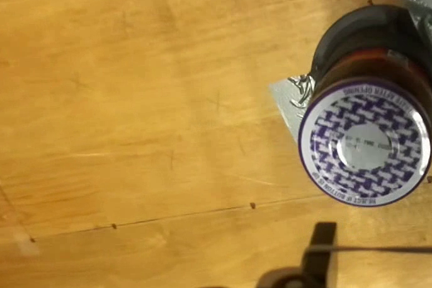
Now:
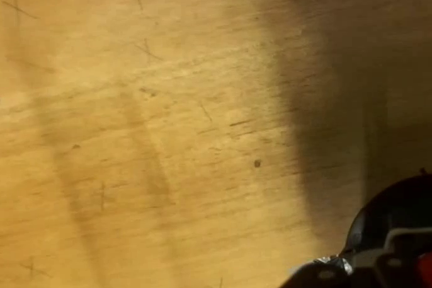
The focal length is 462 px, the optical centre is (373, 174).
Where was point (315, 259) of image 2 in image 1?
[289, 78]
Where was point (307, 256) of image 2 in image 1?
[282, 75]
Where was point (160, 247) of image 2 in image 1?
[171, 67]
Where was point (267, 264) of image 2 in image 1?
[253, 82]
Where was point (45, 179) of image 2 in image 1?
[81, 8]
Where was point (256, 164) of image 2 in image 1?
out of view
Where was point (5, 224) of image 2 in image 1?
[55, 45]
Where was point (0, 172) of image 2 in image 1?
[47, 2]
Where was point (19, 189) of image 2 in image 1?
[63, 16]
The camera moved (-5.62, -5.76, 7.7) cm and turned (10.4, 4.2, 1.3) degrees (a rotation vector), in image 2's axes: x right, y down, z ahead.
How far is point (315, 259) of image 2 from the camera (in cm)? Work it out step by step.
Same point in image 1: (289, 78)
Lens distortion: small
With the camera's turn undone = (289, 78) rotated by (-10.4, -4.2, -1.3) degrees = (254, 165)
Disparity in y = 165 − 259 = -94 px
Pixels from centre = 165 − 174 = -9 px
Depth = (focal length × move down − pixels from centre × move ahead) / disparity = (462 × (-5.76) − (-9) × 7.7) / (-94) = (-2661.12 − (-69.3)) / (-94) = -2591.82 / (-94) = 27.6 cm
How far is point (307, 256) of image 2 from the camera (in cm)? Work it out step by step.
Same point in image 1: (282, 75)
Lens distortion: small
With the camera's turn undone = (282, 75) rotated by (-10.4, -4.2, -1.3) degrees = (247, 162)
Disparity in y = 162 − 256 = -94 px
Pixels from centre = 162 − 174 = -12 px
Depth = (focal length × move down − pixels from centre × move ahead) / disparity = (462 × (-5.76) − (-12) × 7.7) / (-94) = (-2661.12 − (-92.4)) / (-94) = -2568.72 / (-94) = 27.3 cm
